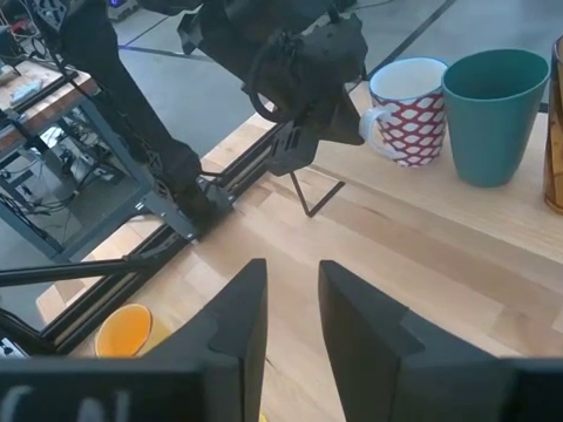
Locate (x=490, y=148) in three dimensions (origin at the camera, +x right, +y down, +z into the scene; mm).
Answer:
(200, -60, 371)

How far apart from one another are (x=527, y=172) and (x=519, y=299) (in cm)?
16.4

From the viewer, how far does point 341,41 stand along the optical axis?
0.339 metres

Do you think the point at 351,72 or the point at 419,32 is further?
the point at 419,32

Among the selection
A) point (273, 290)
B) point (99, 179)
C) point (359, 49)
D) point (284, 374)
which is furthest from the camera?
point (99, 179)

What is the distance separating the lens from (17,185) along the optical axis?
8.626 feet

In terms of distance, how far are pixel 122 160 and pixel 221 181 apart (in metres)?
1.536

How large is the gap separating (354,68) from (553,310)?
369 mm

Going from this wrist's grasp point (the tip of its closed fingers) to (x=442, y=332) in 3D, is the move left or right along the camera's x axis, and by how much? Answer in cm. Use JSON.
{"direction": "right", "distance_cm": 2.2}

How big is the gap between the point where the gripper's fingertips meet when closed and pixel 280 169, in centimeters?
27.2

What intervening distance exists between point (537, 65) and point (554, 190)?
4.51 inches

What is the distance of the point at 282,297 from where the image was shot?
1.922 ft

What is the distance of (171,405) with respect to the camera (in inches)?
1.39

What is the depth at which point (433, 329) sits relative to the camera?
0.223 ft

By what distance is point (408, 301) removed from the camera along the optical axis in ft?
1.706

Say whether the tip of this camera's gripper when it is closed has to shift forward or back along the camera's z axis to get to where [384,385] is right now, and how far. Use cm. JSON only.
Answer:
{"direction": "back", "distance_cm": 4.4}

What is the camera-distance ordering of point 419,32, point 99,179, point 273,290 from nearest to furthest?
point 273,290 < point 99,179 < point 419,32

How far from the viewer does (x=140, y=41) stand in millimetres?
4514

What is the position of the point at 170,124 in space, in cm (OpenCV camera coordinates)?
(-83.1, -64.5, 282.0)

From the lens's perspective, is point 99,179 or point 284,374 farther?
point 99,179

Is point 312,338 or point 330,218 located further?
point 330,218

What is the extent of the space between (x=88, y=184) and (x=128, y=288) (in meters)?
1.897

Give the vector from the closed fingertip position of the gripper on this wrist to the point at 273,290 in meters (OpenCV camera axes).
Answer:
(-0.019, 0.106, 0.489)

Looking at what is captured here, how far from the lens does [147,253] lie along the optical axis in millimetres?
693

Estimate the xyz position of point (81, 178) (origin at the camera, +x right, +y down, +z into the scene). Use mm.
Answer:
(-1284, -207, 2387)

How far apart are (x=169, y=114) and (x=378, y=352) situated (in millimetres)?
3104

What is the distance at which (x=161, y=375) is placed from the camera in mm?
34
